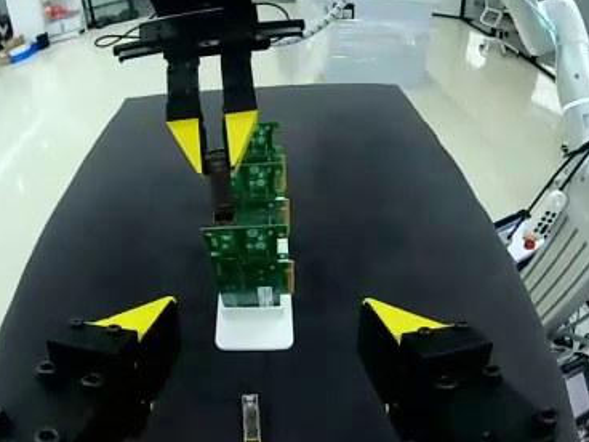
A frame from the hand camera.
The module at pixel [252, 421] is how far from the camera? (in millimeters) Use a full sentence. The module at pixel [252, 421] appears at a camera distance of 274 mm.
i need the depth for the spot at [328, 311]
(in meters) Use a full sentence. Looking through the camera, the spot at [328, 311] is about 0.365 m away.
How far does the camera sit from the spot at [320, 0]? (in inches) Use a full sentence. In this image, the depth of the spot at [320, 0] is roughly 78.8 in.
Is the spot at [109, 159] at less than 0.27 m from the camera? No.
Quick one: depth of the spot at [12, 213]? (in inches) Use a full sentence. From where the picture was taken, the spot at [12, 213] is about 59.6 in away.
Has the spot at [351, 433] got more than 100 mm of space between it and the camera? Yes.
